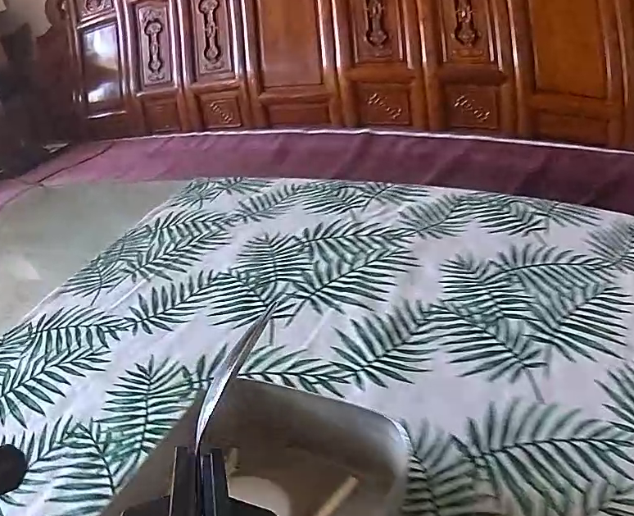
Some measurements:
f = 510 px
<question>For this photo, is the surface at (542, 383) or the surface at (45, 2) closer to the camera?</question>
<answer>the surface at (542, 383)</answer>
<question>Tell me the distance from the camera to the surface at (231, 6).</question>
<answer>129.4cm</answer>
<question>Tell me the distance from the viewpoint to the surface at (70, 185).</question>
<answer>83.3cm</answer>
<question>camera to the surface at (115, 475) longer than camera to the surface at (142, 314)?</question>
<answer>no</answer>
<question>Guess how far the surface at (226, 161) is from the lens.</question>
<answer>113.8cm</answer>
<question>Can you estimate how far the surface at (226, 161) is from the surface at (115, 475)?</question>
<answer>93.4cm</answer>
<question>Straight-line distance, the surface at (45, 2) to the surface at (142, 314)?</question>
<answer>174.3cm</answer>
